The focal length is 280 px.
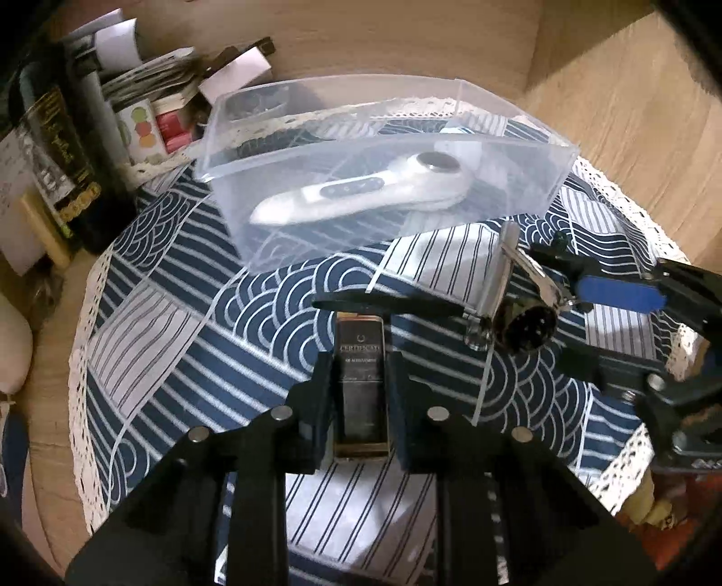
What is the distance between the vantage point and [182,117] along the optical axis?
18.3 centimetres

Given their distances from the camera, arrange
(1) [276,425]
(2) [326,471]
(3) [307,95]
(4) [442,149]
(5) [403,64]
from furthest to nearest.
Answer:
1. (5) [403,64]
2. (3) [307,95]
3. (4) [442,149]
4. (2) [326,471]
5. (1) [276,425]

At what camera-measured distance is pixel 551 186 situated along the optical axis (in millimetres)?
179

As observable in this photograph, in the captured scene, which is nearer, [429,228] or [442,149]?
[442,149]

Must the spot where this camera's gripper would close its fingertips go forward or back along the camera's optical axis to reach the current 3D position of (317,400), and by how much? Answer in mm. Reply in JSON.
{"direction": "back", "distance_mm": 46}

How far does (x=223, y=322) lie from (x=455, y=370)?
0.121 metres

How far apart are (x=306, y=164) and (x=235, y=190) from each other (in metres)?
0.032

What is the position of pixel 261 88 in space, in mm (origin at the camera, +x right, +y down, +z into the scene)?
(-84, -172, 178)

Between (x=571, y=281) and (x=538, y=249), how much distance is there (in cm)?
3.6

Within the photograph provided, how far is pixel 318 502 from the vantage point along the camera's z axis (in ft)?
0.289

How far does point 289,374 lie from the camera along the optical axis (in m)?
0.122

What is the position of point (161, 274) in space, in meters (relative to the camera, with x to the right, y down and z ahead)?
(-0.132, -0.011, 0.150)

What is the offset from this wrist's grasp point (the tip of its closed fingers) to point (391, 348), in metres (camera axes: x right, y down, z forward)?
(0.015, -0.007, 0.001)

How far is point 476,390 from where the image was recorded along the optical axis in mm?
120

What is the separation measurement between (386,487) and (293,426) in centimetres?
5.6

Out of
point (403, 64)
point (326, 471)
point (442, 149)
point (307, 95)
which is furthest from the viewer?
point (403, 64)

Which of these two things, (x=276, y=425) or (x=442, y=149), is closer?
(x=276, y=425)

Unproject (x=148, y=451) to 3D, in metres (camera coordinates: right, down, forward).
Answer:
(-0.102, 0.077, 0.086)

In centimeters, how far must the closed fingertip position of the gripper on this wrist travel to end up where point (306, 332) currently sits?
3.0

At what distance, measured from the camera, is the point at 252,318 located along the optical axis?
136 mm

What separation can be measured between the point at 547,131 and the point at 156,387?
1.065ft

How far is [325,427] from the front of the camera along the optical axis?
8.4cm

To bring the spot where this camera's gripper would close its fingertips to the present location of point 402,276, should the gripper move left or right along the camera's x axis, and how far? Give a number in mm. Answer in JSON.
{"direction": "right", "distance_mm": 24}

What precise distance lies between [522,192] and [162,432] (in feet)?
0.895

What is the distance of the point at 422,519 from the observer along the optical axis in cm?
8.4

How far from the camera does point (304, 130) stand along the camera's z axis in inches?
9.77

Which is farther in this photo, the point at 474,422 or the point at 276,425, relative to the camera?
the point at 474,422
